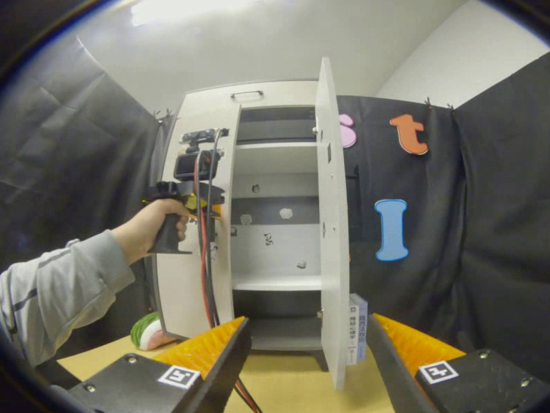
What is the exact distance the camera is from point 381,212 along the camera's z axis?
2.992ft

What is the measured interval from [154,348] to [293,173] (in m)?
0.969

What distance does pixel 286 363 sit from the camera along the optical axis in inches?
22.86

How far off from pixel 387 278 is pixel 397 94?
1.946m

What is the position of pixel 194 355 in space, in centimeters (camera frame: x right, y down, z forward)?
(-4.7, 8.6, 8.8)

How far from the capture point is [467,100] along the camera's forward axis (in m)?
0.796

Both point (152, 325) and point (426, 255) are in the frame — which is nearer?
point (152, 325)

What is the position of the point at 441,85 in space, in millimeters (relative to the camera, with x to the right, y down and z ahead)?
(1107, -1032, 1020)

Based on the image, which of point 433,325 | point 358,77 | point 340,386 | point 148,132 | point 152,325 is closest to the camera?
point 340,386

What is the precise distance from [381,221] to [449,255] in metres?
0.418

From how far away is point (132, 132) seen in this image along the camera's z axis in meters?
0.919

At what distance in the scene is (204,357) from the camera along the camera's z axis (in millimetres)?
86

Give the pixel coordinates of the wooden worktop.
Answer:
(304, 402)

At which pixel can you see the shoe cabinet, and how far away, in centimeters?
[276, 214], 88.9 centimeters

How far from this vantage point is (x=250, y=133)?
85.7 centimetres

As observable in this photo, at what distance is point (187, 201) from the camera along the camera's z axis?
0.375 meters

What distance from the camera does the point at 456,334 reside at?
2.304 feet

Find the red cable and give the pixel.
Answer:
[204, 250]

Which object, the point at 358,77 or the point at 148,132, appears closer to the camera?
the point at 148,132

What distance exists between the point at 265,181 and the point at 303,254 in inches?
14.48
